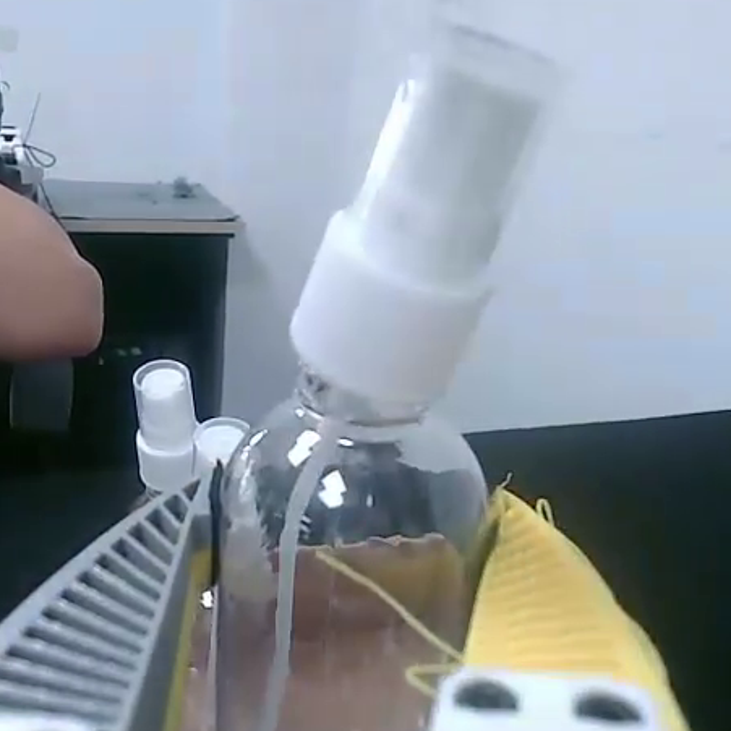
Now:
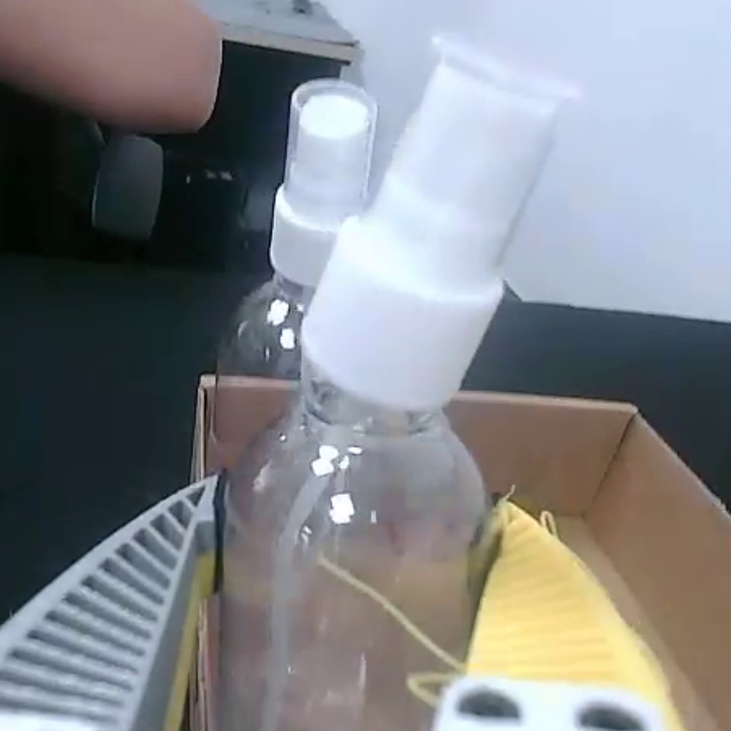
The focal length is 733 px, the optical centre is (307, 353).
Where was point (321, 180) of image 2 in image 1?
[151, 415]
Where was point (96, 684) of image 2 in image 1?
on the gripper
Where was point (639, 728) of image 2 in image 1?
on the gripper
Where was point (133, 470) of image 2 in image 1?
hidden
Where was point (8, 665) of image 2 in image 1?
on the gripper
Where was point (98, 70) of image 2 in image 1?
out of view
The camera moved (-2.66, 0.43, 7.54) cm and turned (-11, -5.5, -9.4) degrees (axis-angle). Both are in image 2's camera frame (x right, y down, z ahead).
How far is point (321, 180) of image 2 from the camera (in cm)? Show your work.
In image 1: (151, 415)
Lens distortion: small
With the camera's turn undone = (151, 415) rotated by (11, 5.5, 9.4) degrees = (226, 254)
Parallax in x = 226 - 321 = -95 px
Pixels from centre = 226 - 307 = -81 px
Depth = (focal length × move right - pixels from centre × move ahead) / parallax = (733 × (-2.66) - (-81) × 7.54) / (-95) = (-1949.78 - (-610.74)) / (-95) = -1339.04 / (-95) = 14.1 cm
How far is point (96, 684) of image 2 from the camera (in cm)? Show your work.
In image 1: it moves with the camera, so can't triangulate
Depth ≈ 8.2 cm
